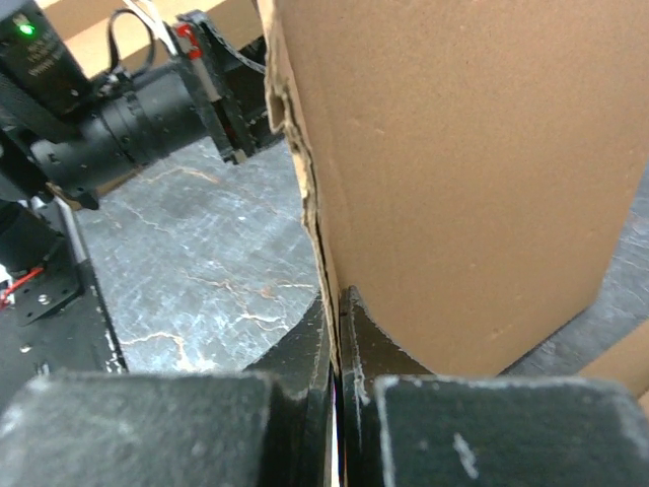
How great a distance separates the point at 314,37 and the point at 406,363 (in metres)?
0.070

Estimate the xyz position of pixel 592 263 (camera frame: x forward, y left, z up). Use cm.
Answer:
(26.0, -16.4, -1.2)

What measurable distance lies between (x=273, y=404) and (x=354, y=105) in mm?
88

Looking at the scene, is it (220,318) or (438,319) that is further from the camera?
(220,318)

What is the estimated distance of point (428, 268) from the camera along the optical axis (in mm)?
163

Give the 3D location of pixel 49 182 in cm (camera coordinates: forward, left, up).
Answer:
(32.6, 20.1, 4.5)

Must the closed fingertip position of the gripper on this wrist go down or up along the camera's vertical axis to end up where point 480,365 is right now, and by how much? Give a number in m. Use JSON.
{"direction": "down", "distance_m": 0.053}

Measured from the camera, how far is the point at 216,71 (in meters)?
0.290

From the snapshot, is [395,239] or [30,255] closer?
[395,239]

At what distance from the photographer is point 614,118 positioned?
179 millimetres

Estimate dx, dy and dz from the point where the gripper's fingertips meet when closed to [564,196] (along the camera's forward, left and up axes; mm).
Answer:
(43, -104, 39)

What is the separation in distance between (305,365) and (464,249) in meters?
0.108

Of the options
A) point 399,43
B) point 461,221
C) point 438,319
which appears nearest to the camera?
point 399,43

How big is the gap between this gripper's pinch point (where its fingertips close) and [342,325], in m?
0.043

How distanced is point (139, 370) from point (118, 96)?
227 mm

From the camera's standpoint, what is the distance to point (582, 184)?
0.196 m

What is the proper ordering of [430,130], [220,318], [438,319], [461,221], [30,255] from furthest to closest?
[30,255]
[220,318]
[438,319]
[461,221]
[430,130]

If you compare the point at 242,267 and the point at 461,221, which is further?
the point at 242,267

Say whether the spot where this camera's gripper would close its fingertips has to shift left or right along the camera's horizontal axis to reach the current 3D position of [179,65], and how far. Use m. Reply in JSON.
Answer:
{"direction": "left", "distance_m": 0.094}

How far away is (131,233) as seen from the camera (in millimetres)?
510

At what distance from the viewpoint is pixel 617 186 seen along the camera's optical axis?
0.717 feet

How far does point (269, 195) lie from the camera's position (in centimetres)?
47.9

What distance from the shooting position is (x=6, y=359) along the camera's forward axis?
0.435m

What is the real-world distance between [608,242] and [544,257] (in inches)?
3.02

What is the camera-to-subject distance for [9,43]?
0.783 feet

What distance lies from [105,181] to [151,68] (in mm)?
84

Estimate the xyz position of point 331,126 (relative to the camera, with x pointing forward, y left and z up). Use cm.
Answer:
(10.8, -0.2, 2.9)
